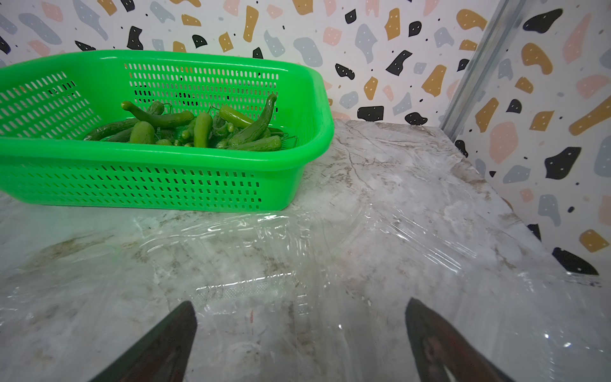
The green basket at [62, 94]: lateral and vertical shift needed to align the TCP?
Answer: 327 mm to the left, then 66 mm up.
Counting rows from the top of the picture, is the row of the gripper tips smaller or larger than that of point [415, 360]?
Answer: Smaller.
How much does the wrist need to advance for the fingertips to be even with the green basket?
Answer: 248 mm.
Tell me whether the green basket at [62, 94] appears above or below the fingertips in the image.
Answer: Above.
